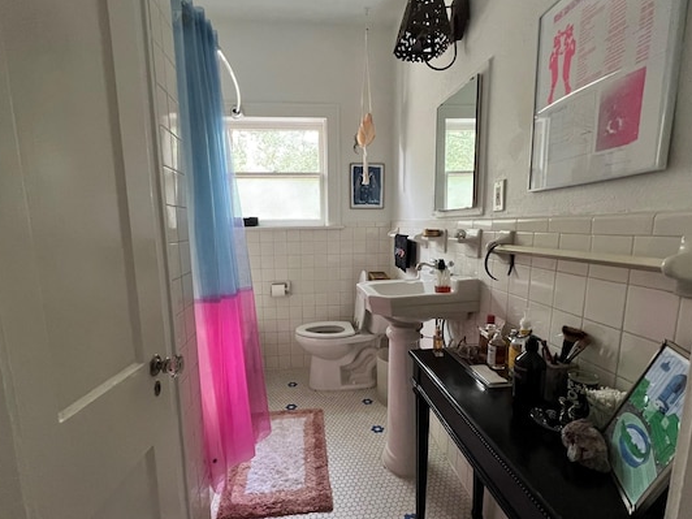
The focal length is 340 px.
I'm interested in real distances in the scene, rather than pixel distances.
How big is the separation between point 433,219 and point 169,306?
148 cm

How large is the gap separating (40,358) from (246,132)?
8.15 feet

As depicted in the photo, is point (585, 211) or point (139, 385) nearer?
point (139, 385)

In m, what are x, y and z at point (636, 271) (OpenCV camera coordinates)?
(0.67, 0.03, 0.82)

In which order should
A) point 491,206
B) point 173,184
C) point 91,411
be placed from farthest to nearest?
point 491,206, point 173,184, point 91,411

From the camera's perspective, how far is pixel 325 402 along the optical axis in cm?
227

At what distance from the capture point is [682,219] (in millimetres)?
723

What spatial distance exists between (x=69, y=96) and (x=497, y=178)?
133cm

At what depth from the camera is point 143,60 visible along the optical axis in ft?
2.88

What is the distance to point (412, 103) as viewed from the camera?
2.29m

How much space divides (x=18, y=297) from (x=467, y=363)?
1.19m

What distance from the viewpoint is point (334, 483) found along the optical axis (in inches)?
60.8

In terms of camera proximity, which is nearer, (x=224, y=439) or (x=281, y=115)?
(x=224, y=439)

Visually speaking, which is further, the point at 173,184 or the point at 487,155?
the point at 487,155

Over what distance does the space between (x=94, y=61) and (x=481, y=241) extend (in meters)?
1.36

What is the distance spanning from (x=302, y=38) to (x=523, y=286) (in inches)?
91.9

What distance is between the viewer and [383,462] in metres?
1.67

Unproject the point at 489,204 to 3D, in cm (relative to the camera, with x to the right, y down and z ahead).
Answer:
(59, -22, 144)

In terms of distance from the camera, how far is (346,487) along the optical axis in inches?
59.8

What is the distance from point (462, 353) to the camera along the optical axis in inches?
50.3

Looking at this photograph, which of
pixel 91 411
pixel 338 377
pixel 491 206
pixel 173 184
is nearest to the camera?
pixel 91 411

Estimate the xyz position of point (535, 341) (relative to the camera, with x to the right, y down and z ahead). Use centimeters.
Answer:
(50, 22, 90)

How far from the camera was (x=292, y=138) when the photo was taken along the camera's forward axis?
2720 mm
